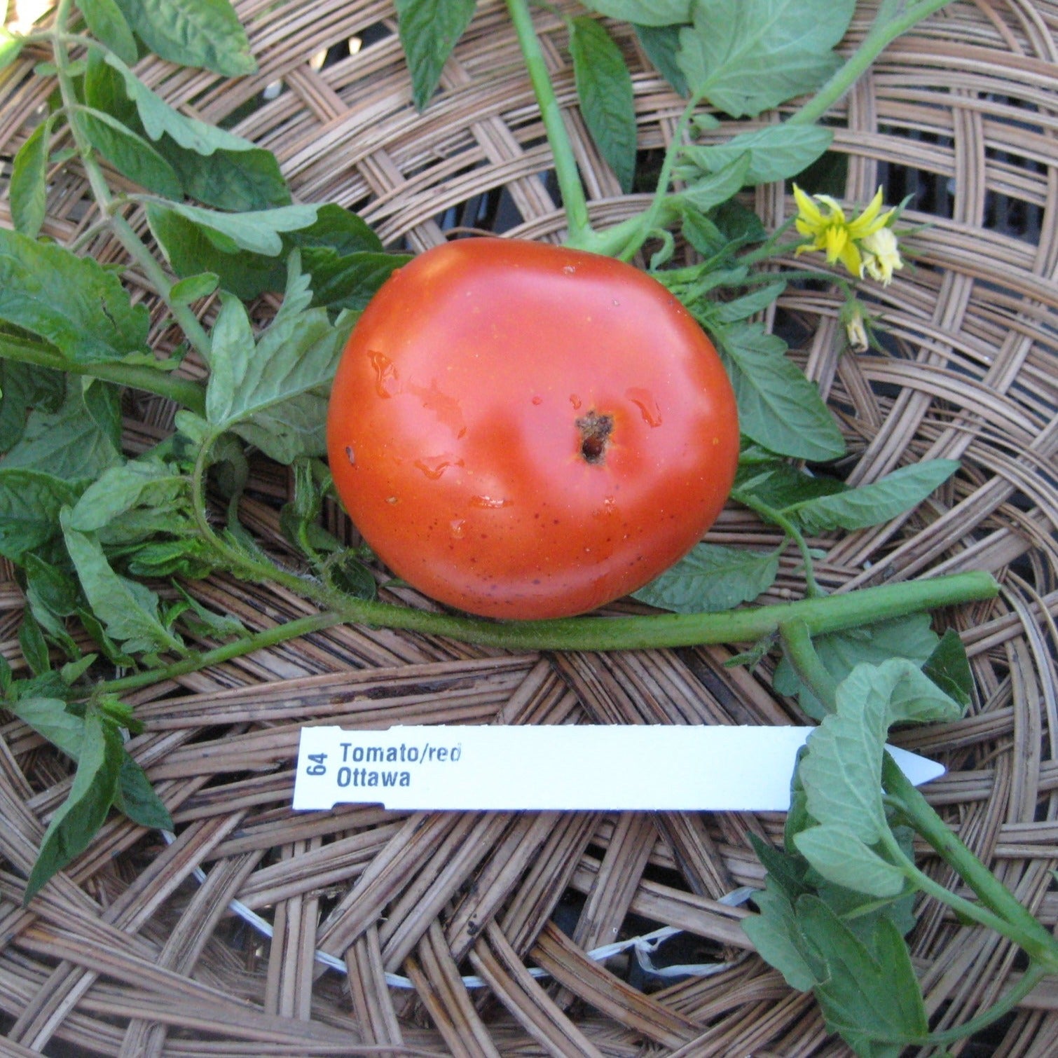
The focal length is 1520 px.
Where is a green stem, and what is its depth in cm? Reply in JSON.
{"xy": [668, 626], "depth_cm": 31.6}
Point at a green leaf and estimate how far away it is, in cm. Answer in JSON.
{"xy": [321, 246], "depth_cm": 31.3}
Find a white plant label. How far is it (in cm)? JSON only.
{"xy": [559, 767], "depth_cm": 31.3}
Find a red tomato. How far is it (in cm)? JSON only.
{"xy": [528, 429], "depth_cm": 26.3}
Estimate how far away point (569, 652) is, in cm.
33.0
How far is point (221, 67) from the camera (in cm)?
33.3
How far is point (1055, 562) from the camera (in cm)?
32.9
